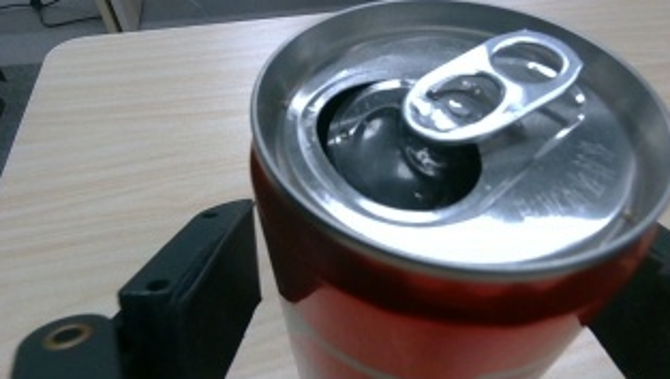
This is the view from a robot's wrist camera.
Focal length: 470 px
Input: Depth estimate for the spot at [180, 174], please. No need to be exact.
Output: 0.26 m
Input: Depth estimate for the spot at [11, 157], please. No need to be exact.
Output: 0.27 m
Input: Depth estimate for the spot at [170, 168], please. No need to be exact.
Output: 0.26 m
